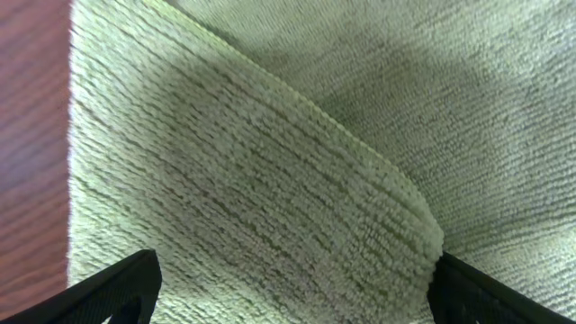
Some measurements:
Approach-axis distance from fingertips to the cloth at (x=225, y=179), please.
0.8 inches.
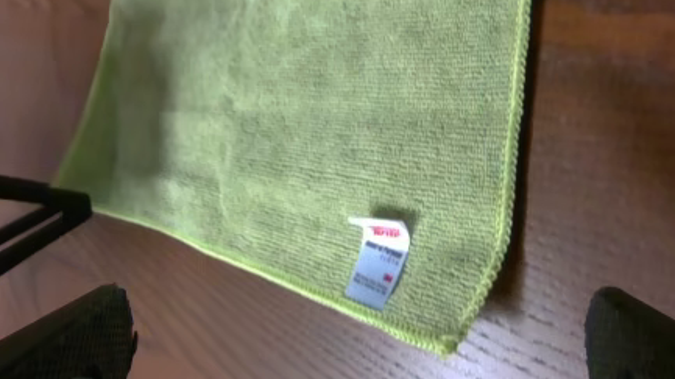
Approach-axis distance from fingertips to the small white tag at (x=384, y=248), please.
3.3 inches.
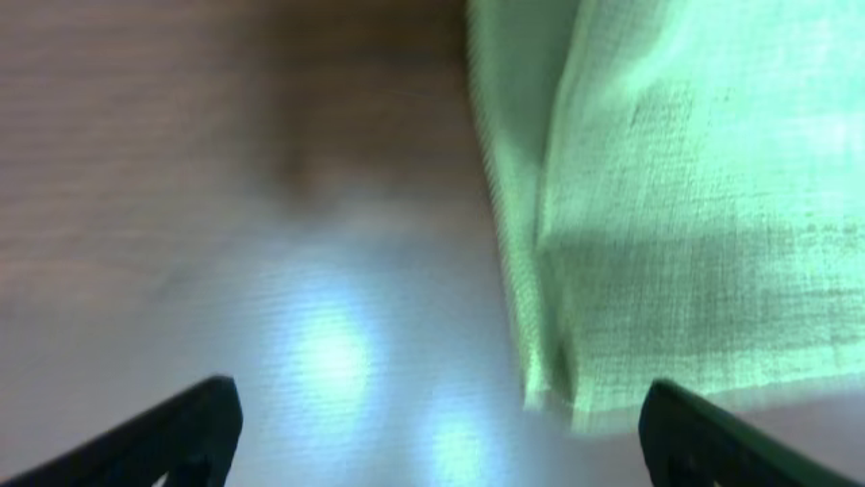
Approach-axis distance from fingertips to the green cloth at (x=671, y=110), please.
3.5 inches.
